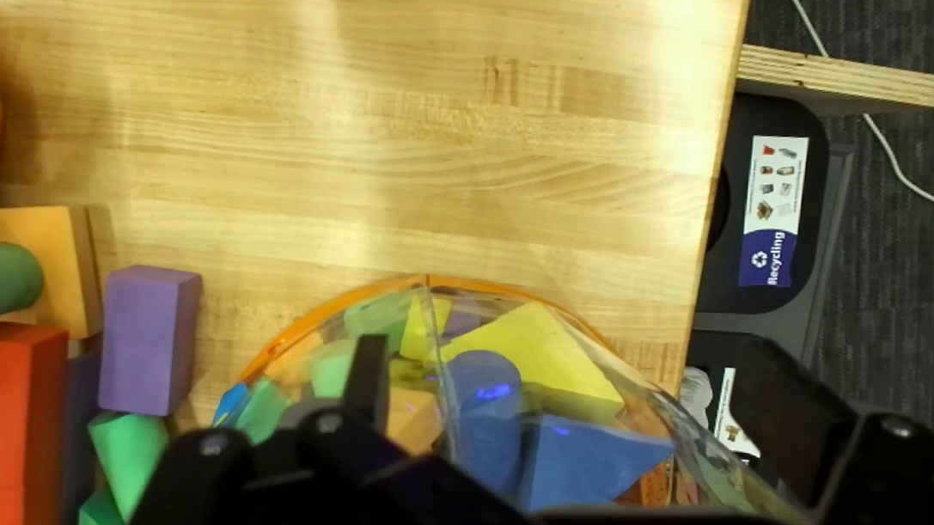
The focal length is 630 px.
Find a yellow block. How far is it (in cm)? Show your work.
Position in the image: (538, 352)
Edges: (480, 327), (617, 391)
Span in pixels = sqrt((617 - 480)**2 + (391 - 327)**2) = 151 px
True span ~ 7.8 cm
Depth = focal length * true span / span in pixels = 630 * 7.8 / 151 = 32.5 cm
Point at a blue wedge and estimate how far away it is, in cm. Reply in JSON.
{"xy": [591, 465], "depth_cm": 30.9}
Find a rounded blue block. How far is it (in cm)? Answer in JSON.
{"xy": [486, 403], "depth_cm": 29.9}
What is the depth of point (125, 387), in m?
0.345
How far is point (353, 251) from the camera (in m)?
0.382
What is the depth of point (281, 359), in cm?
34.1
